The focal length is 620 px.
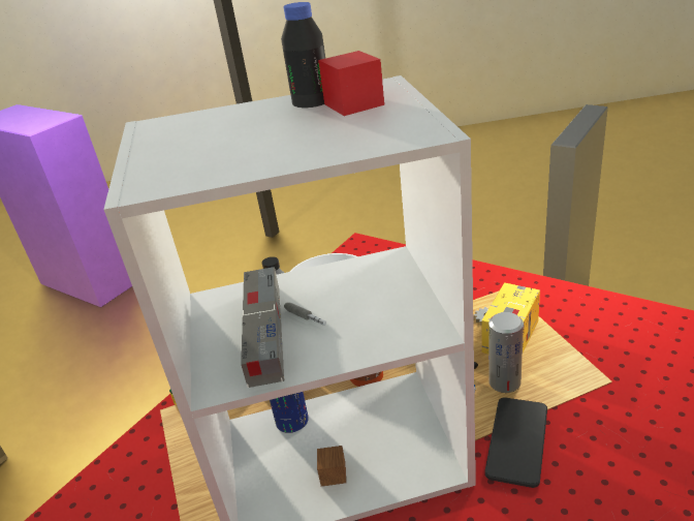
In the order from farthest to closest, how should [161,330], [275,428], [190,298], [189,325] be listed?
[275,428], [190,298], [189,325], [161,330]

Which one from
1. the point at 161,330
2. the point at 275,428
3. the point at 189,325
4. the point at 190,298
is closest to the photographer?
the point at 161,330

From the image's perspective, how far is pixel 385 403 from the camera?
3.336 ft

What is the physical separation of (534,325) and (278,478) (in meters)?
0.533

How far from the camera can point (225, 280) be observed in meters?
2.932

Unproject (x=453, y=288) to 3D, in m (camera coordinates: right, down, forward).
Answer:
(0.126, 0.033, 0.729)

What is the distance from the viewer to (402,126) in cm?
64.8

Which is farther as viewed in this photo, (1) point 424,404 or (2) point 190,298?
(1) point 424,404

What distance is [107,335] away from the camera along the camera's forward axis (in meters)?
2.682

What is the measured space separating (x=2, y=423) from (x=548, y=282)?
6.661 ft

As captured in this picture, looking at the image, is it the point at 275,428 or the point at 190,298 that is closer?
the point at 190,298

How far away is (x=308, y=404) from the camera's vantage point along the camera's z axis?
40.85 inches

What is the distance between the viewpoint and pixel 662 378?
1.001 metres

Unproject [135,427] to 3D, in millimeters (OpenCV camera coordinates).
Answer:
(-353, 280, 1064)

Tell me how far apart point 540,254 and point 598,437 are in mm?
1963

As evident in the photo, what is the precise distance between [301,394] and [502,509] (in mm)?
336

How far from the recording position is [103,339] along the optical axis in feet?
8.731

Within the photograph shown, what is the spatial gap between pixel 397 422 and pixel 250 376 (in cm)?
35.3

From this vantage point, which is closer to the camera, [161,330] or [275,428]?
[161,330]

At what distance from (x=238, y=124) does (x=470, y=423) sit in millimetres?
474

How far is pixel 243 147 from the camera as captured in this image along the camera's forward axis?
0.650 meters

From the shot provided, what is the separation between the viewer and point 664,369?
3.338 ft

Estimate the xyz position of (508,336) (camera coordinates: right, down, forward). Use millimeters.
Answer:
(249, 117, 947)
